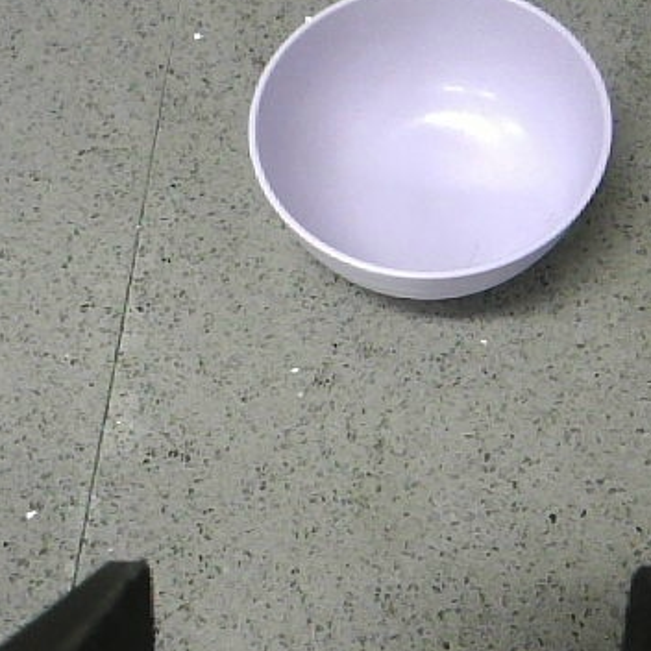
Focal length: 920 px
> Do you know how far the fingertips are from the bowl at (429, 124)? I need it in inches. No need to be exact. Return JSON.
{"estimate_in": 12}
